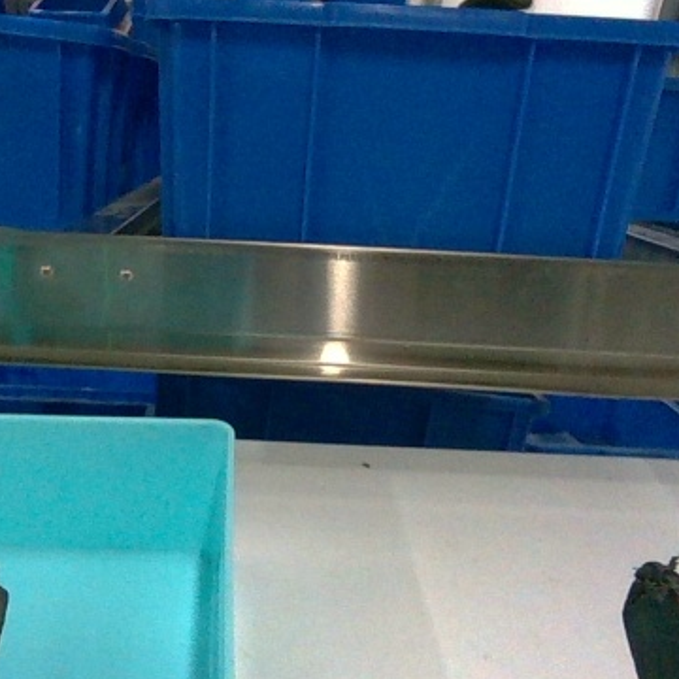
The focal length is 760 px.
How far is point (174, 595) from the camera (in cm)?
46.1
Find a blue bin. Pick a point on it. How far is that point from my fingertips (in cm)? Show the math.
Where the fingertips would meet: pixel (311, 572), depth ≈ 10.1 cm
Blue bin: pixel (340, 123), depth ≈ 49.2 cm
Ahead = object depth − fingertip depth = 49.2 − 10.1 = 39.1 cm
Right of the fingertips ≈ 5.4 cm
Down from the fingertips ≈ -20.4 cm
Total distance = √(ahead² + right² + down²) = √(39.1² + 5.4² + (-20.4)²) = 44.4 cm
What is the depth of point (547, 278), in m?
0.522
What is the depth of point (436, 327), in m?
0.540
